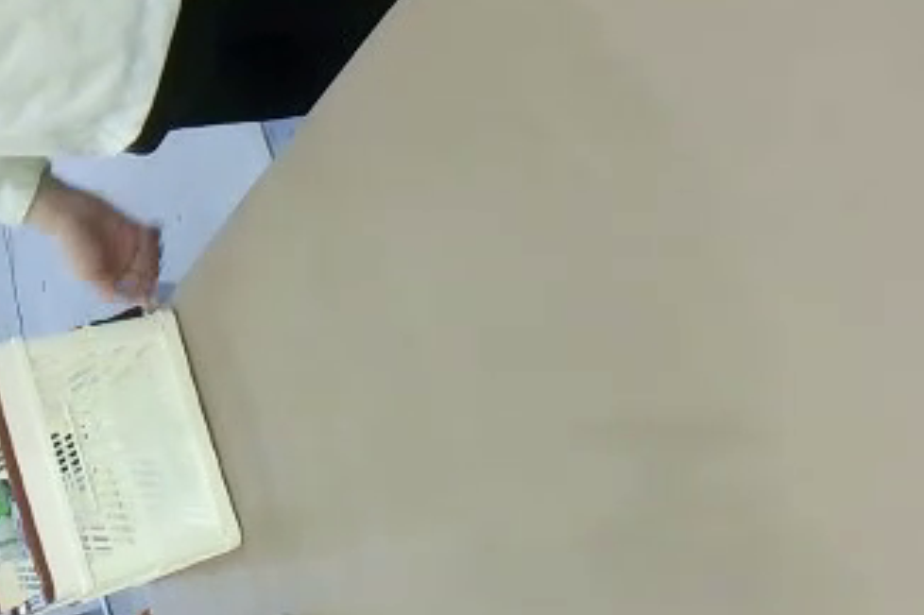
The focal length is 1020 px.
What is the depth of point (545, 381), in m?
0.578
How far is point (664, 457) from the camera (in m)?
0.509
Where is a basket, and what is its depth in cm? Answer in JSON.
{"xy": [103, 418], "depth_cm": 97.4}
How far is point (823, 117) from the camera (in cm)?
38.2
